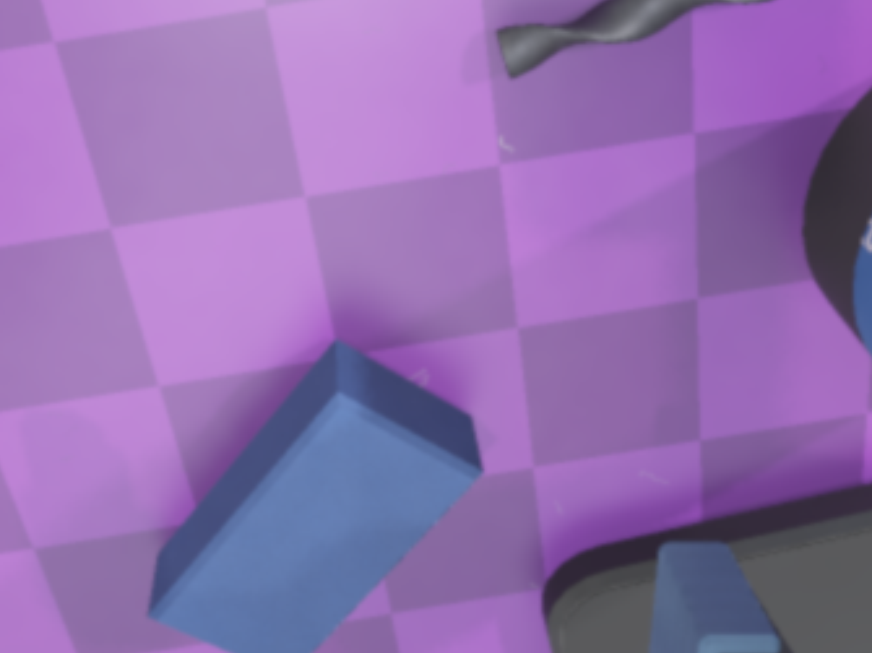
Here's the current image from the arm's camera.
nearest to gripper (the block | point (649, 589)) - the block
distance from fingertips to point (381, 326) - 0.05 m
